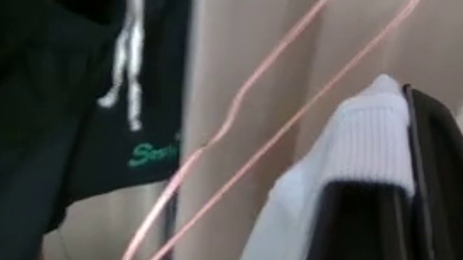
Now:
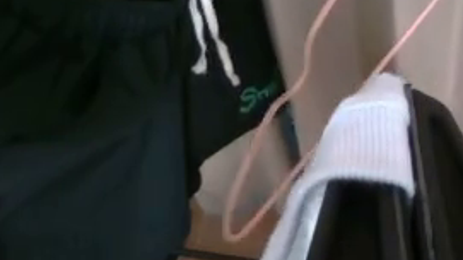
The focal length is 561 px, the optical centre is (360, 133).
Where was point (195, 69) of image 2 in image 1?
[102, 101]
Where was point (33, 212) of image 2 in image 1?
out of view
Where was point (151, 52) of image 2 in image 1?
[69, 65]
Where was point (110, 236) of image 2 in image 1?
out of view
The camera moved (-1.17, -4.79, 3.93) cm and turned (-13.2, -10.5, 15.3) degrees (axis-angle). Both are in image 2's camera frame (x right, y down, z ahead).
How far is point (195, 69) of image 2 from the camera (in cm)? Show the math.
In image 1: (102, 101)
Lens distortion: small
With the camera's turn undone = (102, 101) rotated by (13.2, 10.5, -15.3) degrees = (196, 30)
Shift in y = 30 - 69 = -39 px
Pixels from centre = 30 - 133 = -103 px
Depth = (focal length * move down - pixels from centre * move ahead) / shift = (561 * (-4.79) - (-103) * 3.93) / (-39) = (-2687.19 - (-404.79)) / (-39) = -2282.4 / (-39) = 58.5 cm
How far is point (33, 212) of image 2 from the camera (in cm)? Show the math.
In image 1: out of view, so can't triangulate
Estimated depth ~ 53.4 cm
